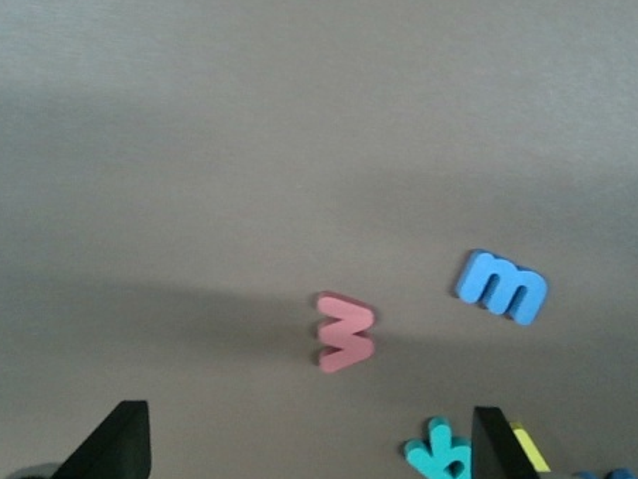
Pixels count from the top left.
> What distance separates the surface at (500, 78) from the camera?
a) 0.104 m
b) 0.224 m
b
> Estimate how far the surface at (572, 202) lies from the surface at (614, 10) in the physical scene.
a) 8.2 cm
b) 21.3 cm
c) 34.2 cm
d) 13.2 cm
a
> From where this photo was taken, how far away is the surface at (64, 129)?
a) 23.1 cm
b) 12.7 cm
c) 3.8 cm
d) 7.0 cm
a
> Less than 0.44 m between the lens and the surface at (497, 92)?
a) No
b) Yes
b
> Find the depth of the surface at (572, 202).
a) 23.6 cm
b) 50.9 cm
a
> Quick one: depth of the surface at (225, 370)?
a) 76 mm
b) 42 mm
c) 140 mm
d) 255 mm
d
